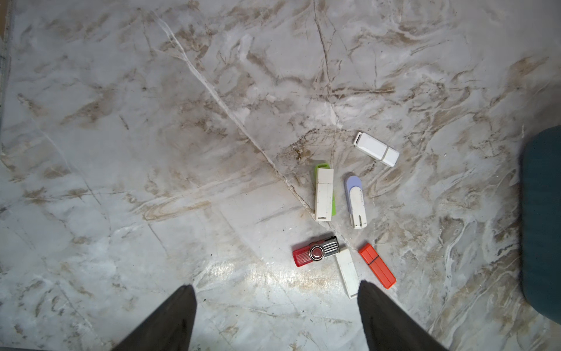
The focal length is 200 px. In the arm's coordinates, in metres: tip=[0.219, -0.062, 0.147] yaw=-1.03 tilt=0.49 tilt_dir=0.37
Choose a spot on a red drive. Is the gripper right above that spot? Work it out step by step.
Red drive: pixel (322, 249)
Spot straight below the gripper: (267, 228)
Gap right in the image ≈ 0.063 m
Gap up in the image ≈ -0.021 m
Image right, in the arm's axes = (cos(yaw), sin(yaw)) = (cos(-1.03), sin(-1.03)) = (0.515, -0.857)
Image up, in the arm's axes = (-sin(yaw), cos(yaw)) = (0.857, 0.515)
Move = gap right · image right + gap up · image up = 0.063 · (0.515, -0.857) + (-0.021) · (0.857, 0.515) = (0.014, -0.065) m
Target = tip + move = (0.219, -0.062) + (0.014, -0.065) = (0.233, -0.127) m
Length of the move = √(0.014² + (-0.065)²) = 0.066 m
Lined up (within 0.02 m)? 0.066 ≥ 0.02, so no
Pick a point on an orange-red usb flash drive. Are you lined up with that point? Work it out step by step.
Orange-red usb flash drive: pixel (369, 254)
Spot straight below the gripper: (267, 228)
Gap right in the image ≈ 0.121 m
Gap up in the image ≈ -0.028 m
Image right, in the arm's axes = (cos(yaw), sin(yaw)) = (cos(-1.03), sin(-1.03)) = (0.515, -0.857)
Image up, in the arm's axes = (-sin(yaw), cos(yaw)) = (0.857, 0.515)
Move = gap right · image right + gap up · image up = 0.121 · (0.515, -0.857) + (-0.028) · (0.857, 0.515) = (0.038, -0.118) m
Target = tip + move = (0.219, -0.062) + (0.038, -0.118) = (0.257, -0.180) m
Length of the move = √(0.038² + (-0.118)²) = 0.124 m
Lined up (within 0.02 m)? 0.124 ≥ 0.02, so no
